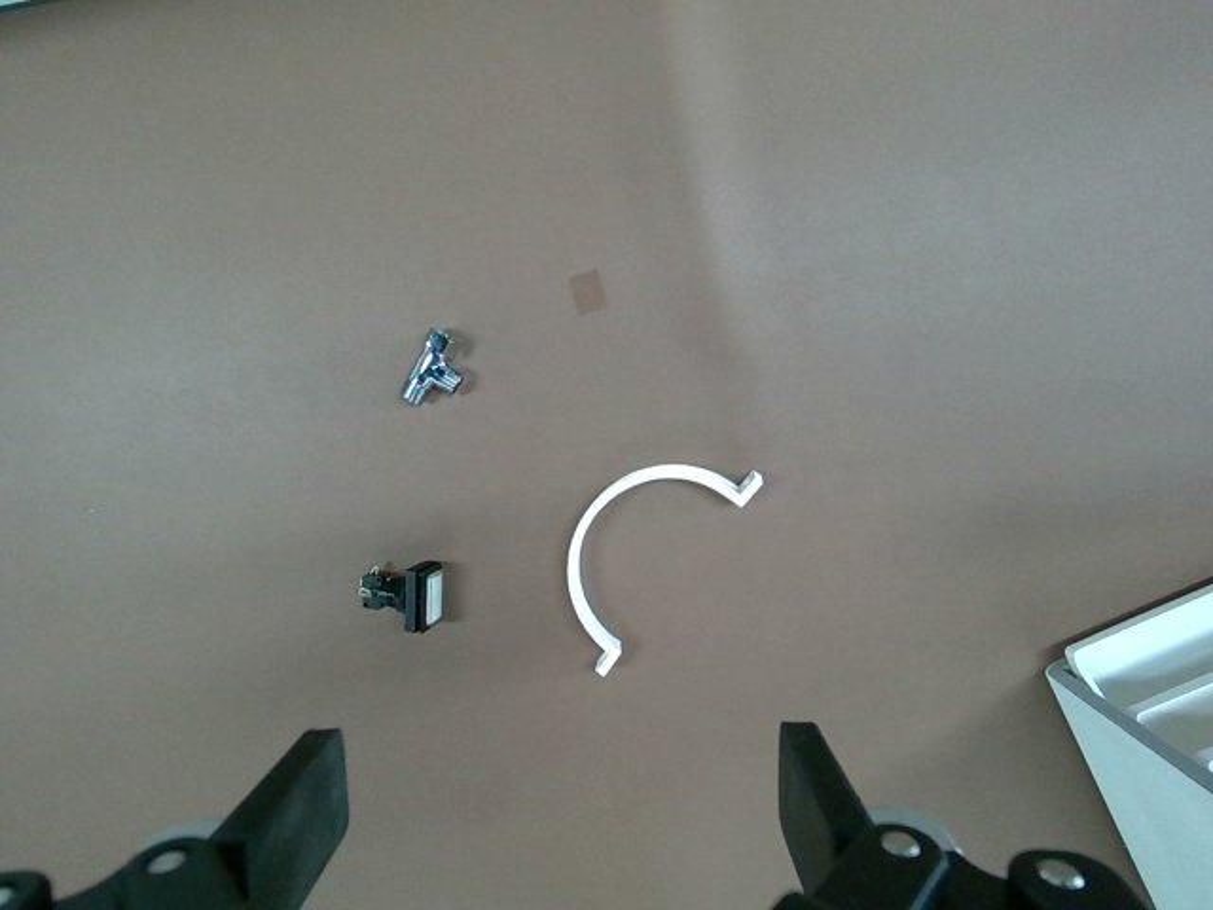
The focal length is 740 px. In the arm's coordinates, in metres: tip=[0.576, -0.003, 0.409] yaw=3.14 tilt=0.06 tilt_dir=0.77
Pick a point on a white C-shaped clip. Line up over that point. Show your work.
White C-shaped clip: at (740, 493)
Spot straight below the gripper: (623, 473)
Error right in the picture ≈ 0.088 m
Error up in the picture ≈ -0.014 m
Picture right, in the arm's axes = (cos(yaw), sin(yaw)) = (cos(3.14), sin(3.14)) = (-1.000, 0.002)
Picture up, in the arm's axes = (-sin(yaw), cos(yaw)) = (-0.002, -1.000)
Move = error right × picture right + error up × picture up = 0.088 × (-1.000, 0.002) + (-0.014) × (-0.002, -1.000) = (-0.088, 0.014) m
New position = tip + move = (0.576, -0.003) + (-0.088, 0.014) = (0.488, 0.011) m
Distance to move = √((-0.088)² + 0.014²) = 0.089 m
Already lined up (within 0.02 m)? 0.089 ≥ 0.02, so no
